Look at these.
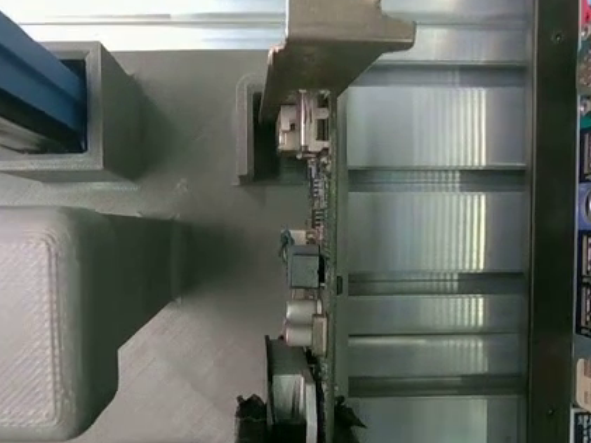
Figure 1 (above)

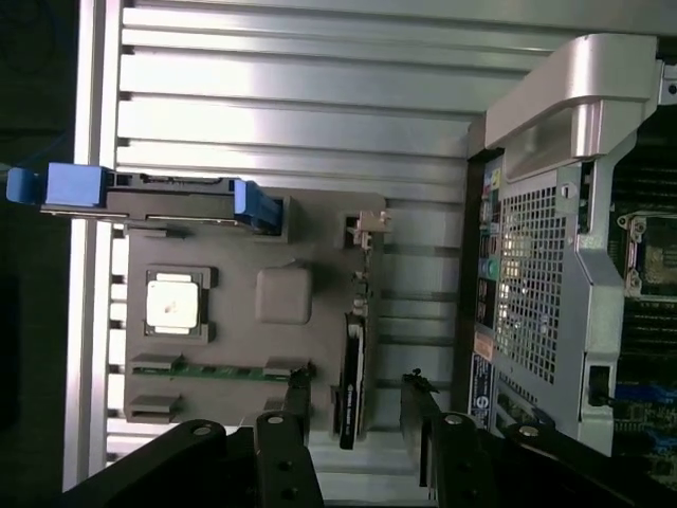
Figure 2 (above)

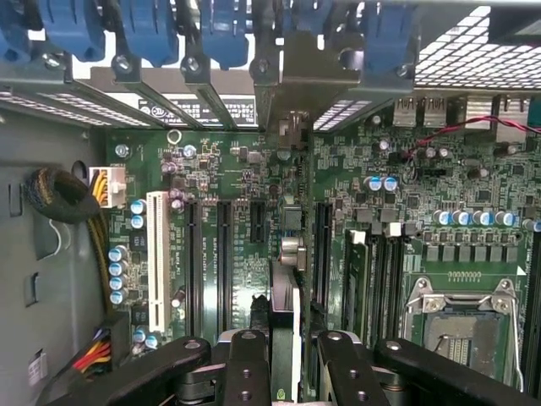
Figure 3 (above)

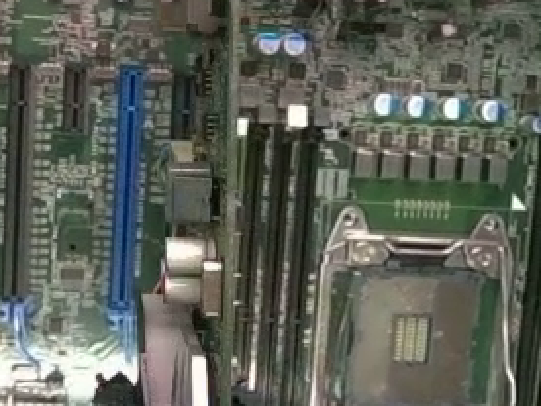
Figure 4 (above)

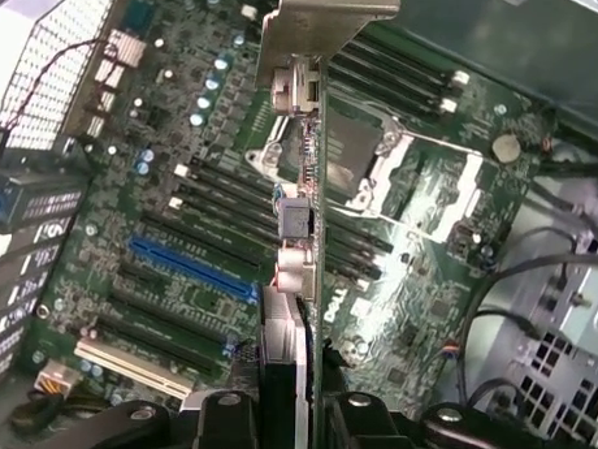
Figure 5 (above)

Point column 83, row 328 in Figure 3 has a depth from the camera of 8 inches.
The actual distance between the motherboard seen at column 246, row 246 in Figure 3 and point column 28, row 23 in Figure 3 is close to 6 inches.
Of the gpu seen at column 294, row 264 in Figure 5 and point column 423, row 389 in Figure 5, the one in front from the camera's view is the gpu seen at column 294, row 264 in Figure 5.
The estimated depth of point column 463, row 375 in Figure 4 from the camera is 13 inches.
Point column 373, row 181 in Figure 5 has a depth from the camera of 14 inches.
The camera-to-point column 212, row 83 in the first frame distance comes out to 8 inches.
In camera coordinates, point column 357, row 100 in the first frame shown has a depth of 8 inches.
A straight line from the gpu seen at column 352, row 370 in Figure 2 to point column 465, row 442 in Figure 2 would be 8 inches long.
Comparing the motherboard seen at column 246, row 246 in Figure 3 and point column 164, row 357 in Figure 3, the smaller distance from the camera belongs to point column 164, row 357 in Figure 3.
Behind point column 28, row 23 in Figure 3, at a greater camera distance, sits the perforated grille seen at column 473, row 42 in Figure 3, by 1 inch.
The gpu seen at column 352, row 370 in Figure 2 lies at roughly 11 inches from the camera.
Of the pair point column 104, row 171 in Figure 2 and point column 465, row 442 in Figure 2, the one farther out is point column 104, row 171 in Figure 2.
